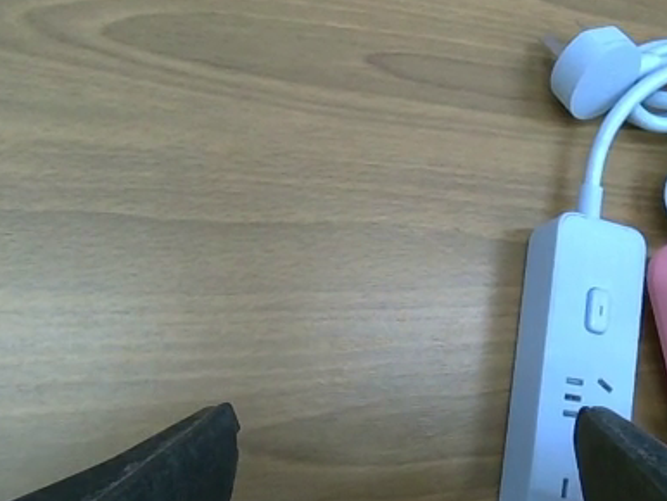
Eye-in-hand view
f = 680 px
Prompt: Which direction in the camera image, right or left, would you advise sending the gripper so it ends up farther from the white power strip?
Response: left

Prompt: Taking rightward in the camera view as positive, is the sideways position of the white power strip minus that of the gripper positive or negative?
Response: positive

